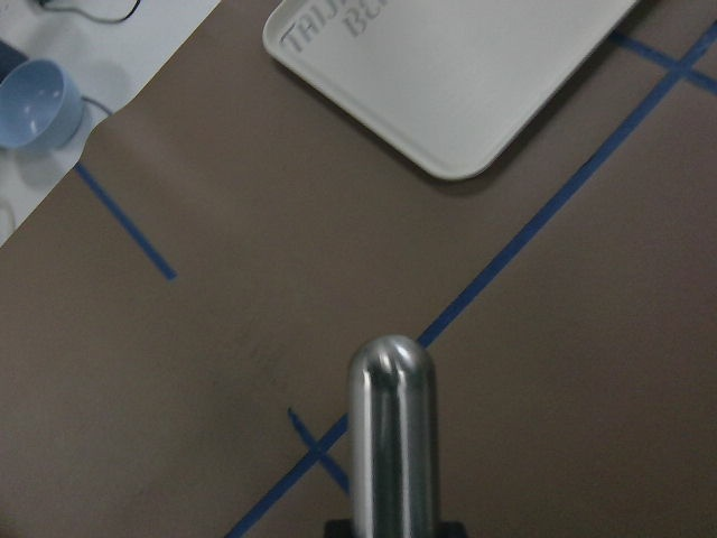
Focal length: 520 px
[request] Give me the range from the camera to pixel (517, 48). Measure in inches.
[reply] From where the picture was taken, pixel (517, 48) is about 17.0 in away.
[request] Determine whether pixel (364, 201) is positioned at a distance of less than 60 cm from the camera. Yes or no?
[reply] yes
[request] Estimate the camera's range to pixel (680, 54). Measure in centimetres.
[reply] The distance from the camera to pixel (680, 54) is 39.0 cm.
